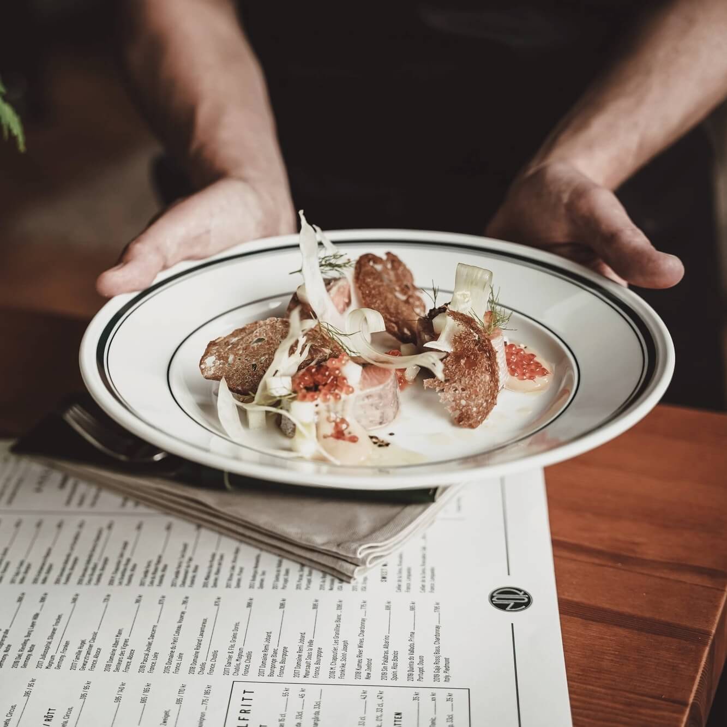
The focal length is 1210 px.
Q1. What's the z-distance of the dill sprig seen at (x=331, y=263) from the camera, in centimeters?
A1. 62.1

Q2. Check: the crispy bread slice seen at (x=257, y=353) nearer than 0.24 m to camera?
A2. Nope.

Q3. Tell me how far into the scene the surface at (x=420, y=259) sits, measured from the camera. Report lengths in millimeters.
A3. 644

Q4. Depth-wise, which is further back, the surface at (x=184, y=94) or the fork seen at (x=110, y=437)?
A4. surface at (x=184, y=94)

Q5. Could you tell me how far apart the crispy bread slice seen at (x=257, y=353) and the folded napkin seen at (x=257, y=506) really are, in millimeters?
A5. 71

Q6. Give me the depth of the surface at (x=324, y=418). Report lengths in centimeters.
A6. 51.9

